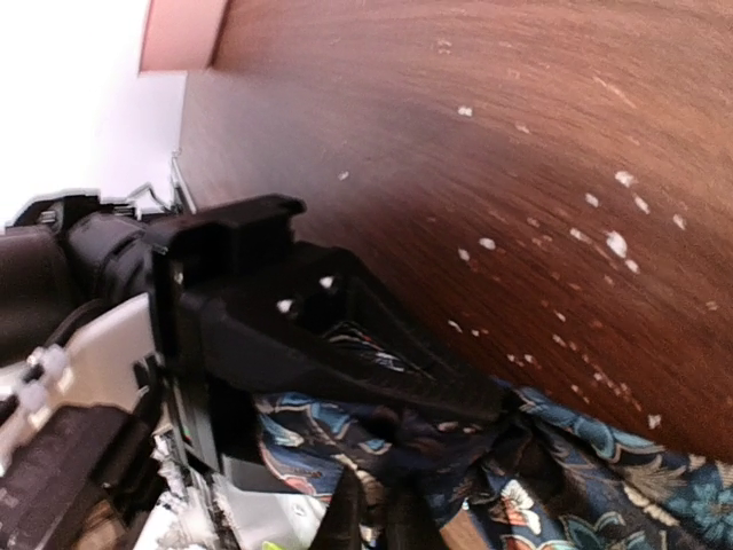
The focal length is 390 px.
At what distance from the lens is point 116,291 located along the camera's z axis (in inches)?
5.09

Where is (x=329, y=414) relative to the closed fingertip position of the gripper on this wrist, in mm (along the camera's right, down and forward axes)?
(-12, -19, 1)

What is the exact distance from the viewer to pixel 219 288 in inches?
3.98

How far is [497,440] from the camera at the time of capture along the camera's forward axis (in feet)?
0.32

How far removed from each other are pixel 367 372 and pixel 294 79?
0.18 m

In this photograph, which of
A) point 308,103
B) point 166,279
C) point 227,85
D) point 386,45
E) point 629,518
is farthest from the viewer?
point 227,85

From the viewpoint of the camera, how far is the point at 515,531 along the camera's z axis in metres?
0.09

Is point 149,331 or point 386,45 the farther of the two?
point 386,45

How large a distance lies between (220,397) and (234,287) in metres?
0.03

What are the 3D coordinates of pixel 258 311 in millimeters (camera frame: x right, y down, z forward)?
(-29, 10, 97)

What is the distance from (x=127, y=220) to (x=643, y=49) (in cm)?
21.0

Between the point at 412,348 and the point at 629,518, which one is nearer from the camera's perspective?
the point at 629,518

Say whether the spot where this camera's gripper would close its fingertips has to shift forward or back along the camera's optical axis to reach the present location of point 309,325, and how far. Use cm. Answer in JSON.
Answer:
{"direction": "forward", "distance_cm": 2.4}

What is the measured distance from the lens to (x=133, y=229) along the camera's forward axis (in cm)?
15.2

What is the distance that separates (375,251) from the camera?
0.16 meters

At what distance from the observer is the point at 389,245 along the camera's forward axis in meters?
0.15

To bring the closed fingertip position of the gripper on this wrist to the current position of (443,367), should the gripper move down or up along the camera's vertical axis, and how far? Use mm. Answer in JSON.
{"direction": "up", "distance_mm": 28}

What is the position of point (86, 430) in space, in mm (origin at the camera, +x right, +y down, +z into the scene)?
(-63, 35, 64)

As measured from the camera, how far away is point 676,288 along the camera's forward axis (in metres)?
0.07

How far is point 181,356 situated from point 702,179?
0.14 meters

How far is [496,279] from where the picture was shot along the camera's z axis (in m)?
0.11

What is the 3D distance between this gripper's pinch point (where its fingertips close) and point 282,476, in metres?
0.03

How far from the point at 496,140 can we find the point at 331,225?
97 mm

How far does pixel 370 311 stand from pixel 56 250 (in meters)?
0.13

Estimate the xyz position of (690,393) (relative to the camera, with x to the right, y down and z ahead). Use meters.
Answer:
(0.072, 0.028, 0.065)

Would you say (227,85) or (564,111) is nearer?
(564,111)

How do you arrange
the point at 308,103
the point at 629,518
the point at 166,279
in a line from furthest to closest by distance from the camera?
the point at 308,103 > the point at 166,279 > the point at 629,518
